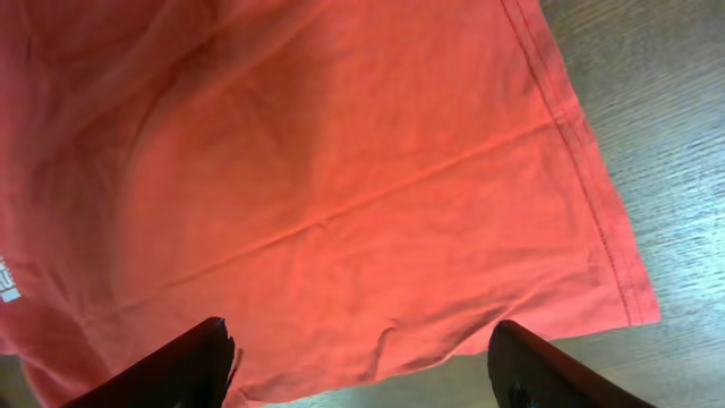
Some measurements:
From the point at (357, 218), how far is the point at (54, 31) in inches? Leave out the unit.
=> 10.9
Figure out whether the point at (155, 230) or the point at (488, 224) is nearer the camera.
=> point at (488, 224)
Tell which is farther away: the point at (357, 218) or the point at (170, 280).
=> point at (170, 280)
